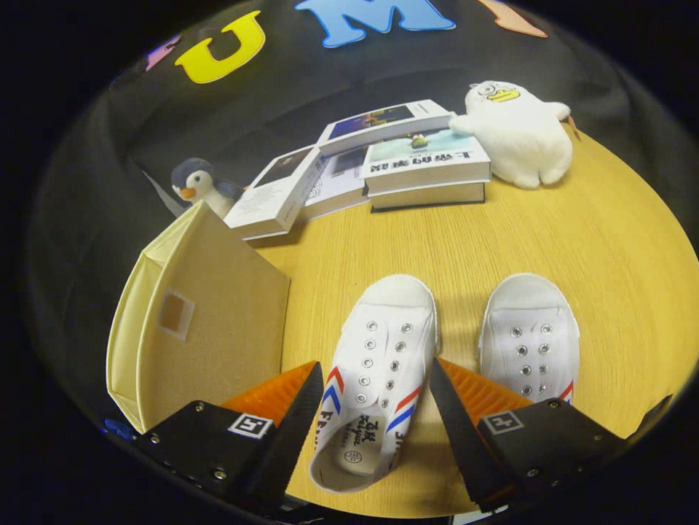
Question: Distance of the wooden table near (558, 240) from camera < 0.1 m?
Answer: no

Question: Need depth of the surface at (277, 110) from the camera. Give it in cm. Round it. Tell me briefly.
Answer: The surface at (277, 110) sits 56 cm from the camera.

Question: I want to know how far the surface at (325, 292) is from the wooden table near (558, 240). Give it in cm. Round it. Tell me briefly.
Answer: Between the surface at (325, 292) and the wooden table near (558, 240), the distance is 30 cm.

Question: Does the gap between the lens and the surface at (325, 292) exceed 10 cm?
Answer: yes

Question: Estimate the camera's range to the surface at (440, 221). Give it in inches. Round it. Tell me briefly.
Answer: The estimated depth of the surface at (440, 221) from the camera is 12 in.

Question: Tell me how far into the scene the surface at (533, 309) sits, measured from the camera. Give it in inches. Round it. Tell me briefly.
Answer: The distance between the lens and the surface at (533, 309) is 5 in.

